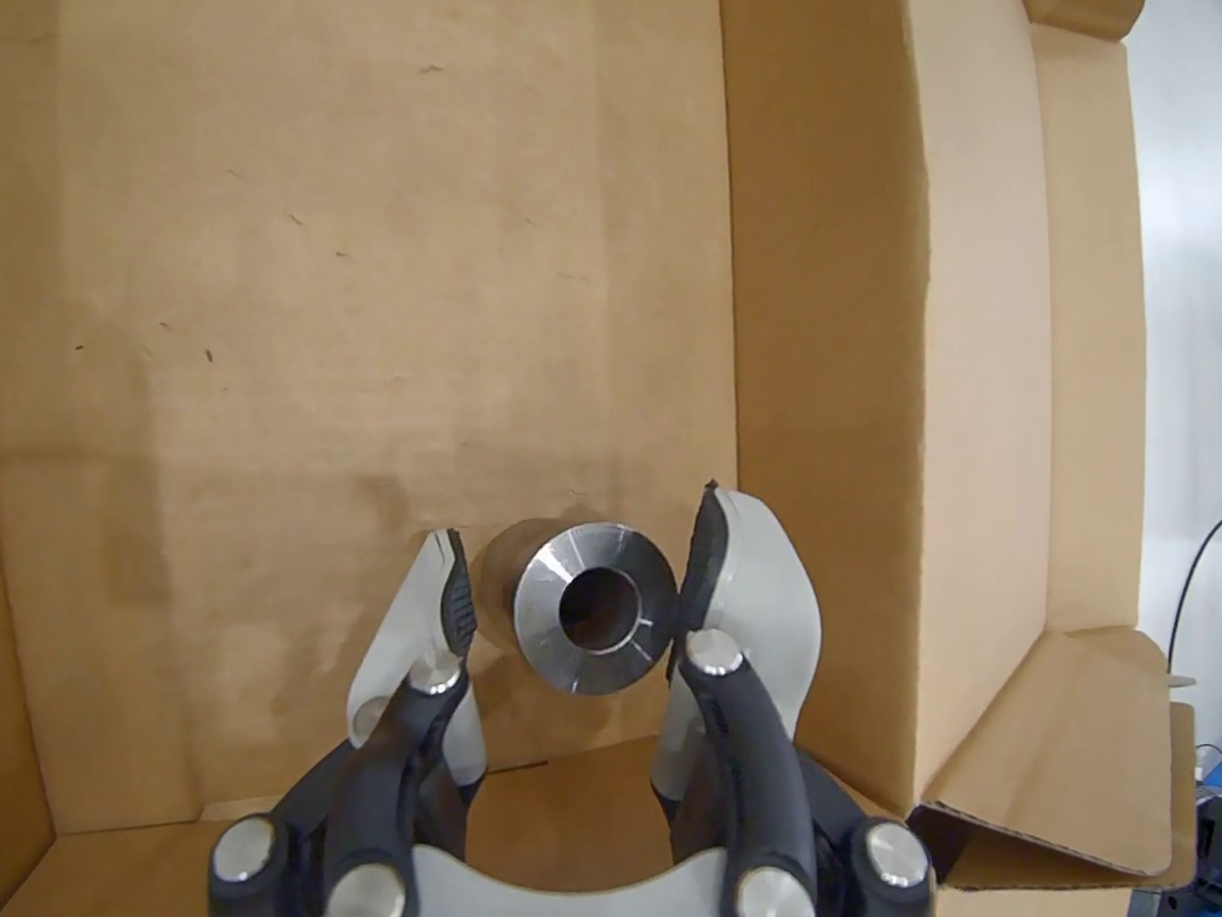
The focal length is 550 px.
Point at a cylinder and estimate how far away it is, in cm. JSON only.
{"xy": [539, 603], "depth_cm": 11.3}
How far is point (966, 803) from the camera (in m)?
0.14
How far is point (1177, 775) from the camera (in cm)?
15.8
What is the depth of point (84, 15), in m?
0.12
